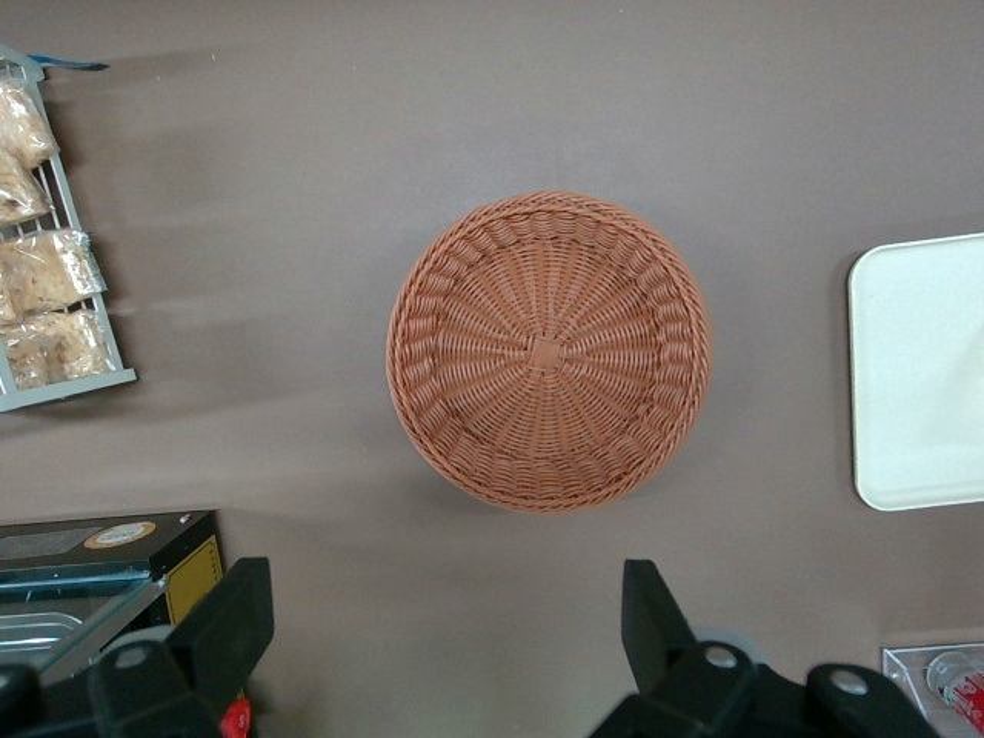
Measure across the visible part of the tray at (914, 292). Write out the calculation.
Physical size ≈ 26.6 cm
Edges: (916, 242), (916, 508)
Size in pixels = 508 - 242 = 266 px
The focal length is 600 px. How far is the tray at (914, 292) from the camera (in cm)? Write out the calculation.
Depth = focal length * physical size / size in pixels = 600 * 26.6 / 266 = 60.0 cm
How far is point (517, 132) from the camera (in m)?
0.565
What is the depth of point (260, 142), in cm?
57.5
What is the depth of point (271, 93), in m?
0.568
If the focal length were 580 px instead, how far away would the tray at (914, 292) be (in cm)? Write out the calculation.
Depth = focal length * physical size / size in pixels = 580 * 26.6 / 266 = 58.0 cm
